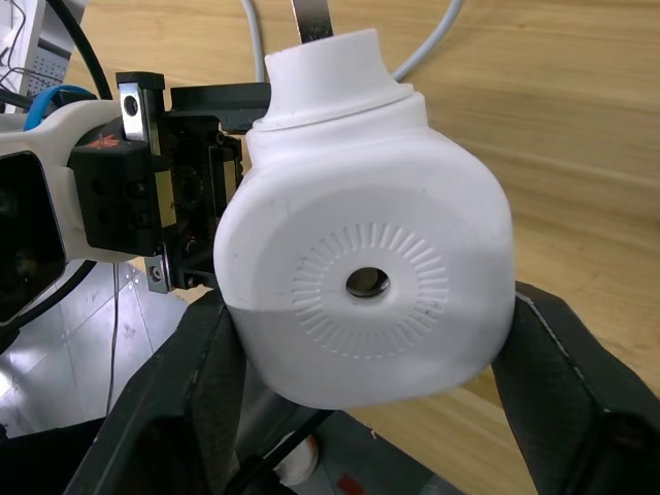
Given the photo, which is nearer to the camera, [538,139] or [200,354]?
[200,354]

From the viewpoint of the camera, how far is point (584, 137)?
217 millimetres

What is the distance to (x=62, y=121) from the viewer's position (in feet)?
0.420

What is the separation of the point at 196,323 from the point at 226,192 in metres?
0.082

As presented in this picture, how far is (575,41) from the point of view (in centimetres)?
22.3

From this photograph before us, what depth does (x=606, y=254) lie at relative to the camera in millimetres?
208

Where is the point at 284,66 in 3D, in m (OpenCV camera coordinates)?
(-0.008, -0.032, 0.070)

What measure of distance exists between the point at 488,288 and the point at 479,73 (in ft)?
0.723

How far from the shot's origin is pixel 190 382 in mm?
61

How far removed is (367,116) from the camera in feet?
0.227

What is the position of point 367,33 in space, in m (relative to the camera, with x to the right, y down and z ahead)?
(0.006, -0.037, 0.069)

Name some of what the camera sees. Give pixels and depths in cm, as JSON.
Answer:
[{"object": "heater", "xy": [360, 278], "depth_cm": 8.1}, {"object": "table", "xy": [578, 134], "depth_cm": 21.9}]

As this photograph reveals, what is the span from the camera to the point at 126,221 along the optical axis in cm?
12.7

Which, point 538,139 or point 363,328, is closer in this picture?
point 363,328

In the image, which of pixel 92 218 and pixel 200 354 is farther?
pixel 92 218

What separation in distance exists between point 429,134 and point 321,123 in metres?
0.020

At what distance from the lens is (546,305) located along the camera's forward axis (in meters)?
0.075

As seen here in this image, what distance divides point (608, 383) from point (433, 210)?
37 mm
